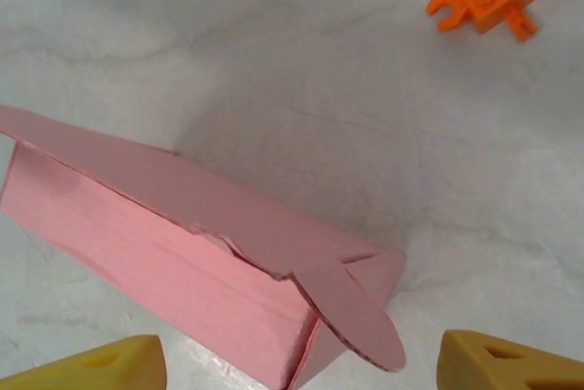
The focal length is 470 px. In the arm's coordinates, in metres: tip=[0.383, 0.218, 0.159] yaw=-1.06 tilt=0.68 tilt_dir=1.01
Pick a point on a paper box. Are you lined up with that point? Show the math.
Paper box: at (252, 285)
Going straight down, the gripper lands at: (406, 289)
Gap right in the image ≈ -0.032 m
Gap up in the image ≈ 0.010 m
Image right, in the arm's axes = (cos(yaw), sin(yaw)) = (cos(-1.06), sin(-1.06)) = (0.489, -0.872)
Image up, in the arm's axes = (-sin(yaw), cos(yaw)) = (0.872, 0.489)
Move = gap right * image right + gap up * image up = -0.032 * (0.489, -0.872) + 0.010 * (0.872, 0.489) = (-0.007, 0.033) m
New position = tip + move = (0.383, 0.218) + (-0.007, 0.033) = (0.376, 0.251) m
Length of the move = sqrt((-0.007)^2 + 0.033^2) = 0.034 m
Lined up (within 0.02 m)? 0.034 >= 0.02, so no
